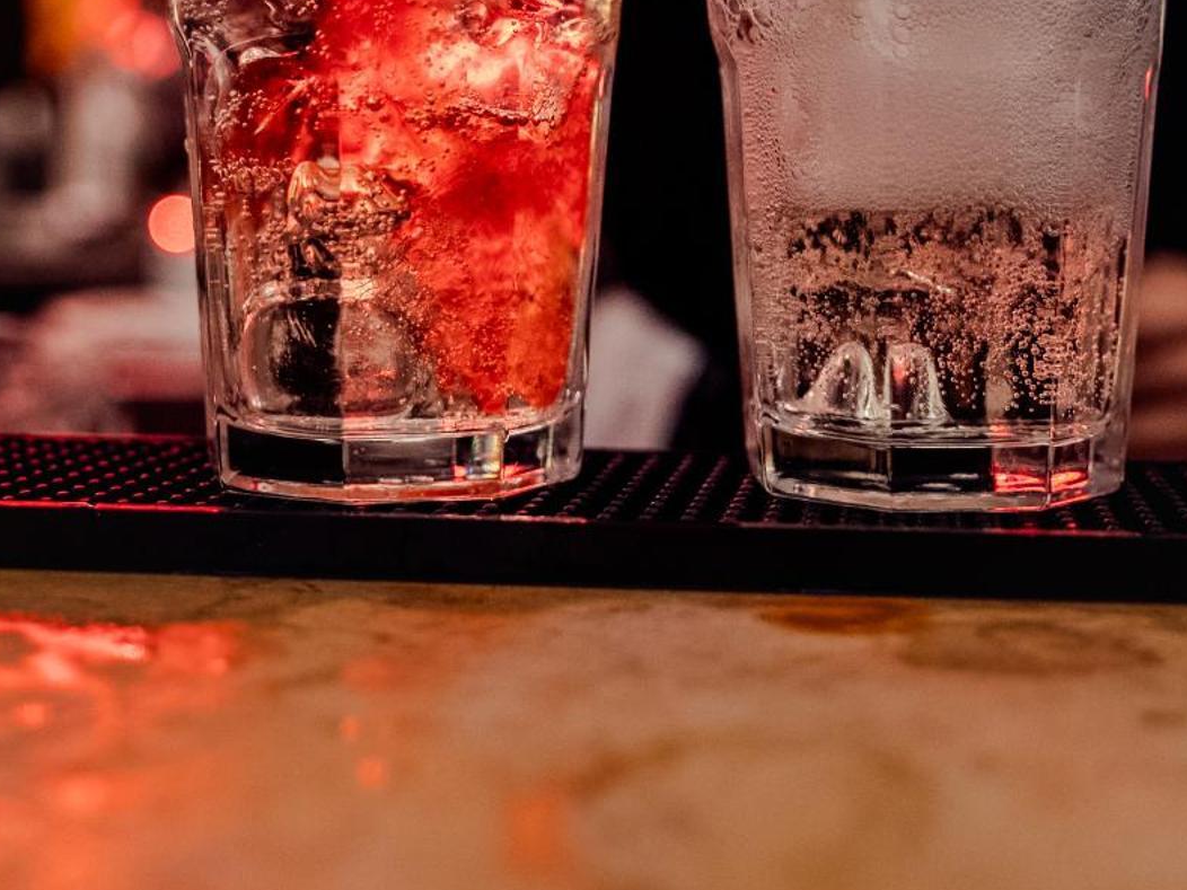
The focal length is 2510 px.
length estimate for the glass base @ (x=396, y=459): 6.2 cm.
